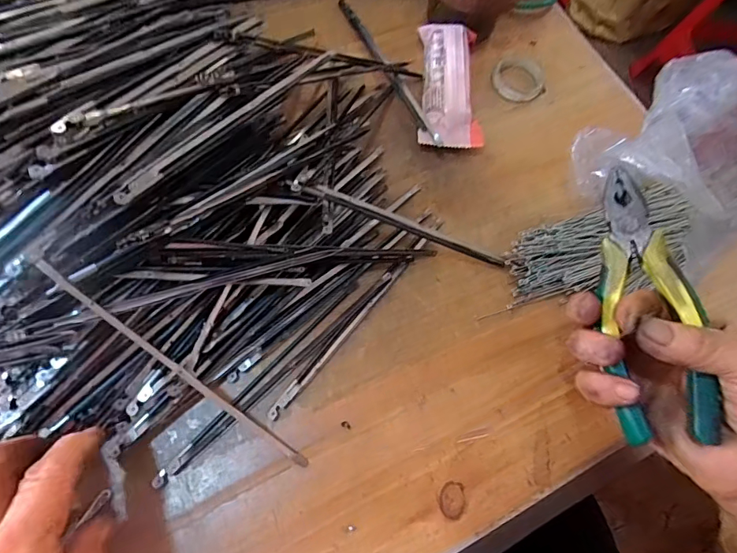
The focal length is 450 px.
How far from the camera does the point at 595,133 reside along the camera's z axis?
0.34 metres

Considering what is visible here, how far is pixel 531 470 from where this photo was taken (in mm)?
288

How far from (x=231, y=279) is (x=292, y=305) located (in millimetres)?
48

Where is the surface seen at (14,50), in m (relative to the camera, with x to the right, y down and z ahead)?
(-0.197, -0.126, 0.251)

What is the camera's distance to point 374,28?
0.43m

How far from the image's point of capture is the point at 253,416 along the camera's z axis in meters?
0.28

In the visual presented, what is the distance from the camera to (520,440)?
0.966 feet

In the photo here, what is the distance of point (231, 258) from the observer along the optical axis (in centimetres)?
27.4

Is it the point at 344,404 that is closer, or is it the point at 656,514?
the point at 344,404

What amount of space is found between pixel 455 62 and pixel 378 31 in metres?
0.10

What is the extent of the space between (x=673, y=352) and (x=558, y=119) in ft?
0.85

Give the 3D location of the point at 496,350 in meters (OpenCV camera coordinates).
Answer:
(0.090, 0.052, 0.317)

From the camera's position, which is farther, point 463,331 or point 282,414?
point 463,331

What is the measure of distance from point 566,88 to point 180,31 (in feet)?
1.10

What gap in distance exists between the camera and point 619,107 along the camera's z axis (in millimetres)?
431

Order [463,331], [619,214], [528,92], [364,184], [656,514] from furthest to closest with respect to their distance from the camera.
[656,514] > [528,92] > [364,184] > [463,331] > [619,214]

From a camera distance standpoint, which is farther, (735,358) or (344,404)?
(344,404)

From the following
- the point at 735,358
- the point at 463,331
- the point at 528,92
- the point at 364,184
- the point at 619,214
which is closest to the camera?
the point at 735,358

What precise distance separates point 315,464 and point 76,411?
0.444 ft

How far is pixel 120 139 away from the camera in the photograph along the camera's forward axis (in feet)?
0.83

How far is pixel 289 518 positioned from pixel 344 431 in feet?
0.19

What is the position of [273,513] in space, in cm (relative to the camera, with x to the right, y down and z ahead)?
(-5.4, 13.6, 25.8)

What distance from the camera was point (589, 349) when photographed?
0.25 metres
